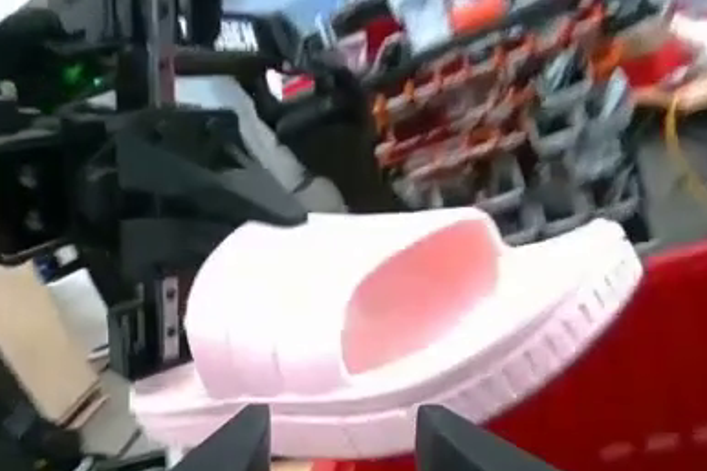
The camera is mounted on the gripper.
The left/right displacement of the pink slide at (402,332) relative to the tool tip is 2.5 cm to the right.
The axial distance from the jaws to the pink slide at (402,332) is 7.2 cm.
